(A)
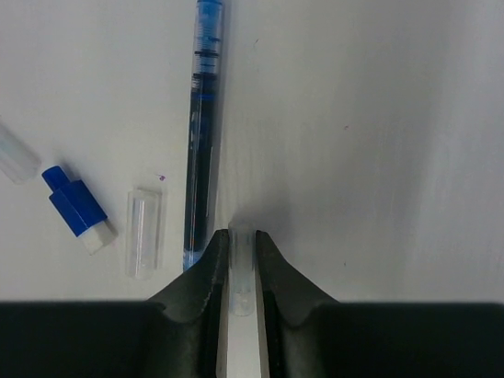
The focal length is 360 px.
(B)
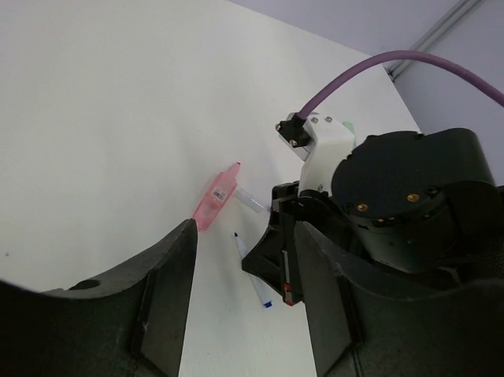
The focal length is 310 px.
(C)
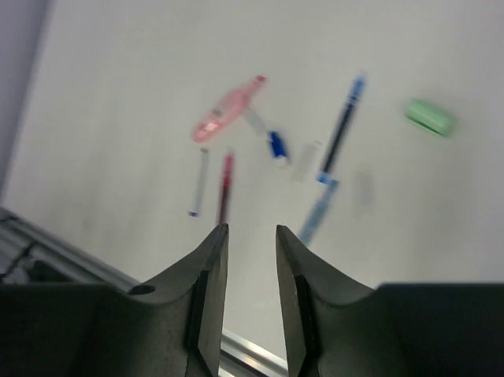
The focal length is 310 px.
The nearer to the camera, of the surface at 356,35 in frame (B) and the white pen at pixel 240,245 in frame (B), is the white pen at pixel 240,245 in frame (B).
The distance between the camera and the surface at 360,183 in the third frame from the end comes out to 5 inches.
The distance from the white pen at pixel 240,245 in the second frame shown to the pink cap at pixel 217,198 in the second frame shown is 2 inches.
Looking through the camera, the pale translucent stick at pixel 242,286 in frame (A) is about 6 inches away.
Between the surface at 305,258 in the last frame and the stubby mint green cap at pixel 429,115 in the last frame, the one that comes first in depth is the surface at 305,258 in the last frame.
